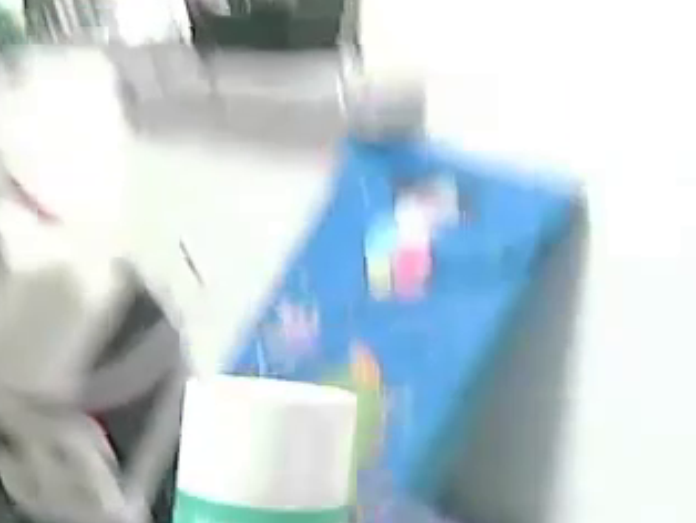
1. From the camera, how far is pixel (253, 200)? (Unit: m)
0.868
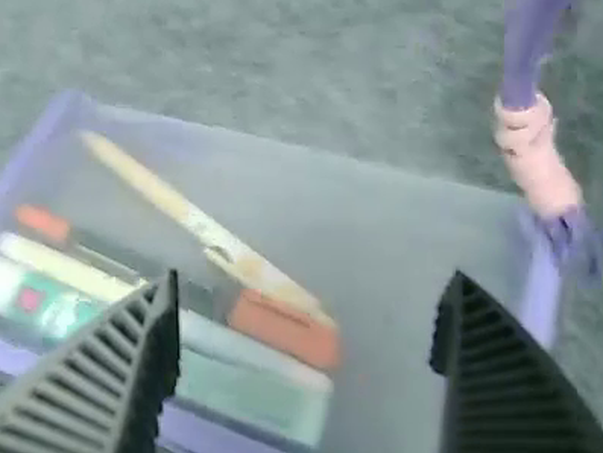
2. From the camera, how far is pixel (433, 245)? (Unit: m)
0.284
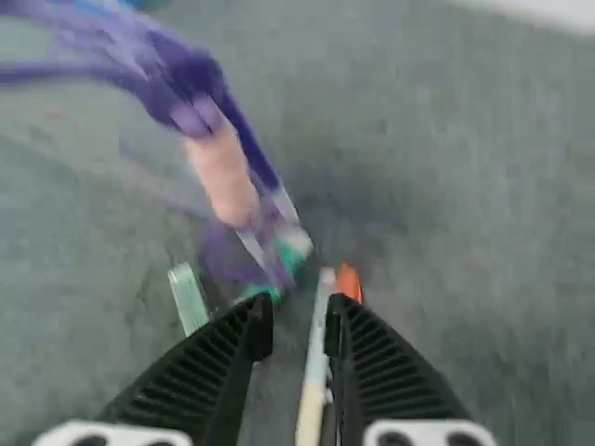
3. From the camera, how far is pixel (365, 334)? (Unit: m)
0.107
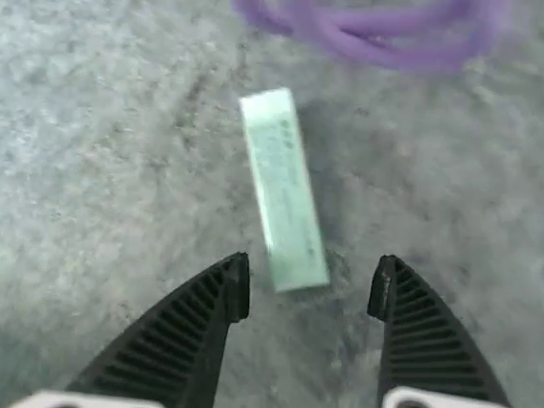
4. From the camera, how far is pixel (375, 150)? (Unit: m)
0.148
